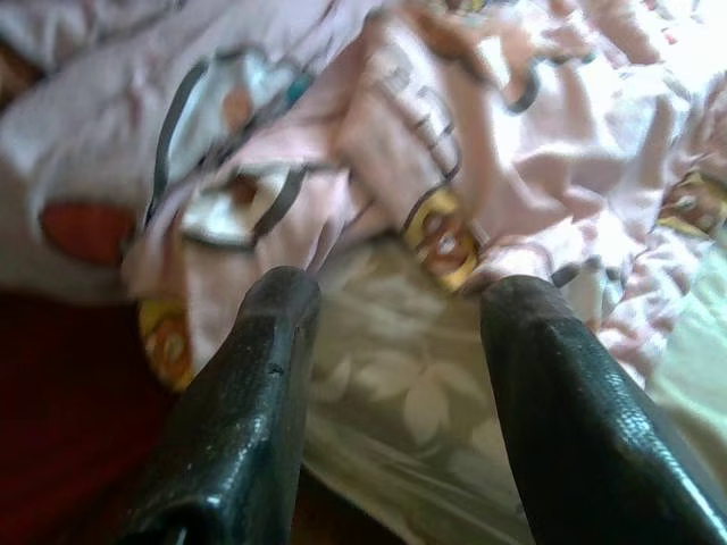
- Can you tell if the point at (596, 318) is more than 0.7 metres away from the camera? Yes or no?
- No
